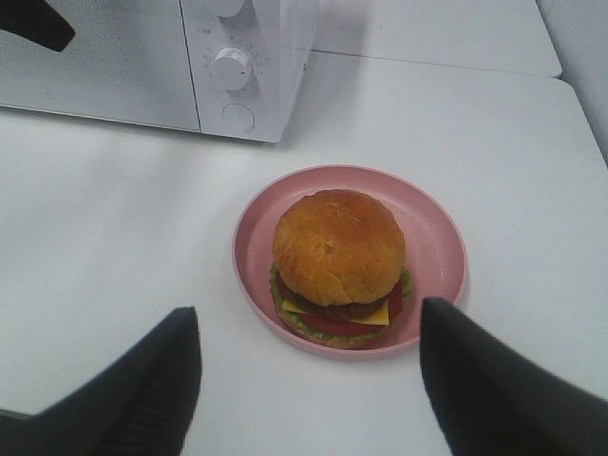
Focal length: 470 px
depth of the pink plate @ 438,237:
0.449 meters
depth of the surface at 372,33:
0.750 meters
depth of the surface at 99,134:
0.558 meters
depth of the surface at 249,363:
0.373 meters
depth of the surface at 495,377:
0.082 meters
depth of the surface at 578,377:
0.375 meters
